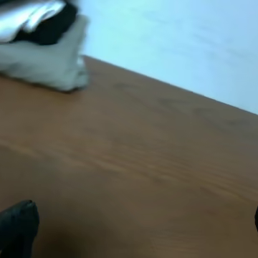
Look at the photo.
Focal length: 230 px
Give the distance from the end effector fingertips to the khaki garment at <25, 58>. Around 37.9 cm
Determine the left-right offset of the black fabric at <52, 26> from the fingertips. 16.8 cm left
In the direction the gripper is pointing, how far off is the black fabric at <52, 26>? Around 37.2 cm
